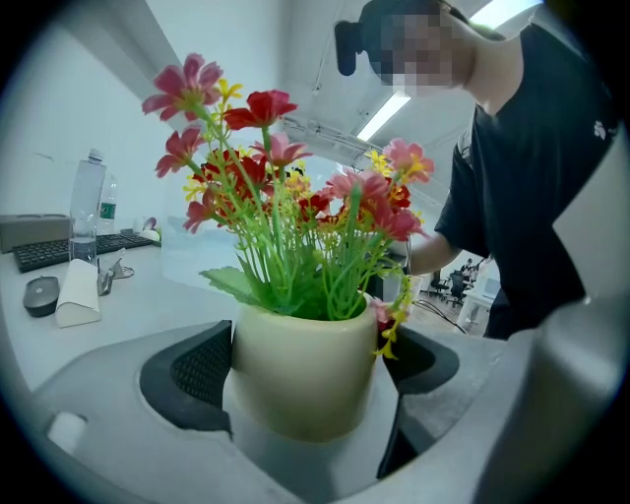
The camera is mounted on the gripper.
the point at column 376, row 136 vs the point at column 336, row 149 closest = the point at column 376, row 136
spatial distance the point at column 366, row 132 to the point at column 366, row 158 = 0.93 m
distance camera to the point at column 422, row 192 = 3.48 m
the point at column 425, row 136 range from camera = 2.11 m
